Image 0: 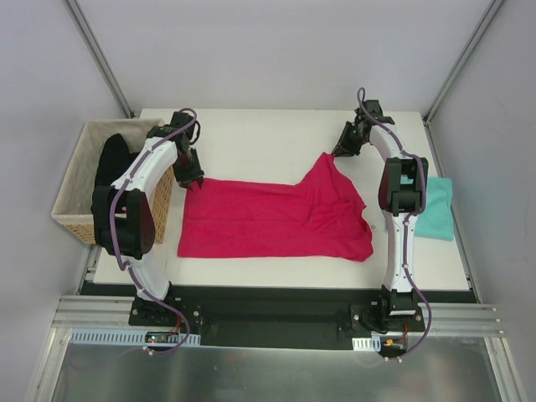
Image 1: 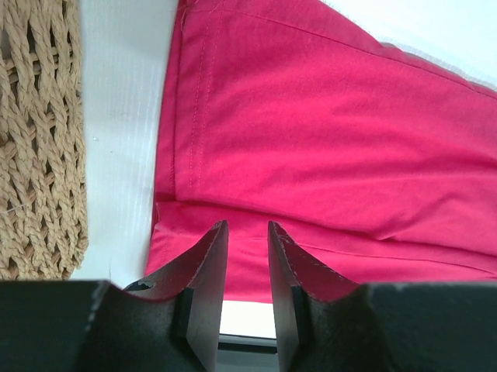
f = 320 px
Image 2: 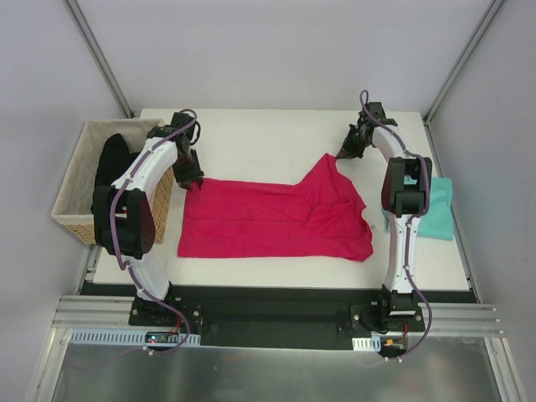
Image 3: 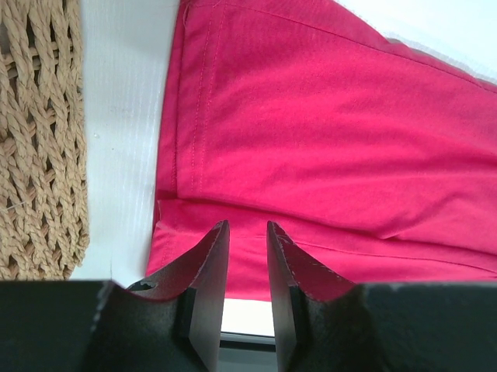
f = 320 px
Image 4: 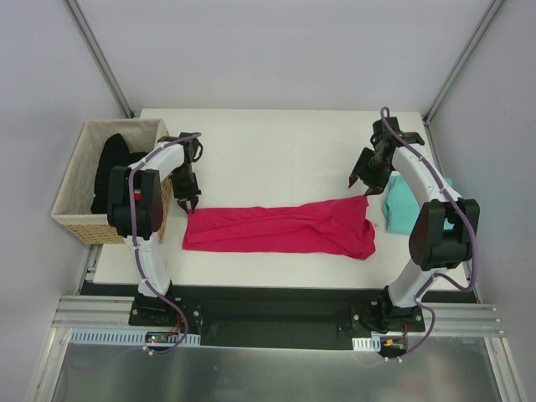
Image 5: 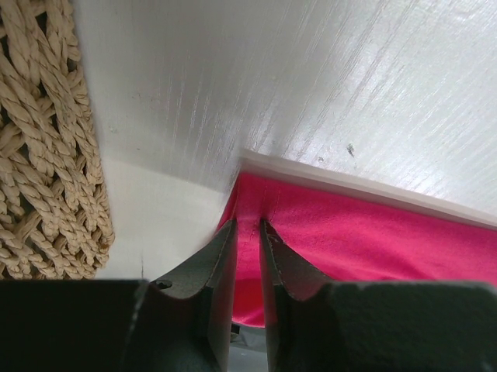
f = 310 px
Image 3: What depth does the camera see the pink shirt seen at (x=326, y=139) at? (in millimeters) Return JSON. {"answer_mm": 228}
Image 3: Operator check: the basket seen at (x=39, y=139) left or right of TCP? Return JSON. {"answer": "left"}
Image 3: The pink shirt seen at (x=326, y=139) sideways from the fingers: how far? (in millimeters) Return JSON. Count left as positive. {"left_mm": -56}
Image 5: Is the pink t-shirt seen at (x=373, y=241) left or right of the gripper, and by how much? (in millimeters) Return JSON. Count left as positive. {"left_mm": -67}
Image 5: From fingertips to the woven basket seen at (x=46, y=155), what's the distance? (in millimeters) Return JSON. {"answer_mm": 87}
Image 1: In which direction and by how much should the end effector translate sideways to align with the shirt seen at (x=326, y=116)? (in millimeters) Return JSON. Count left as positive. {"left_mm": -54}
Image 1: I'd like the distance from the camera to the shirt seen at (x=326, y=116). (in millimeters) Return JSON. {"answer_mm": 220}
